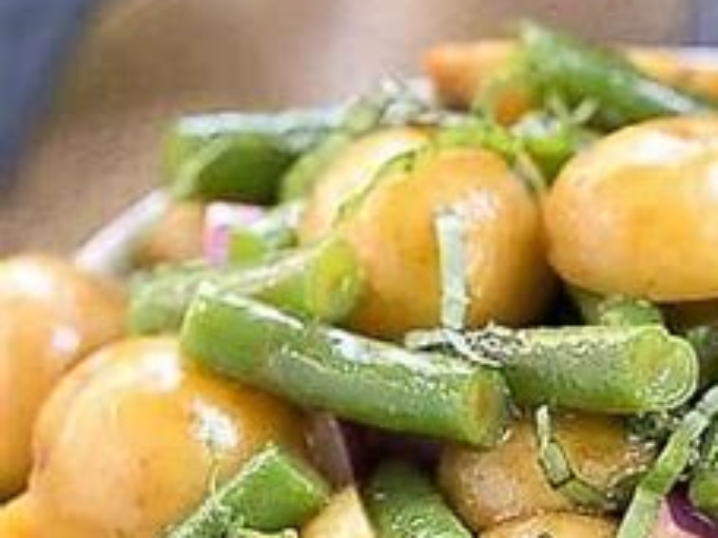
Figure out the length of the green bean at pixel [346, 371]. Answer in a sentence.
It measures roughly 1.8 inches.
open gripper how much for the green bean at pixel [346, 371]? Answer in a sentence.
It's about 0.4 inches across.
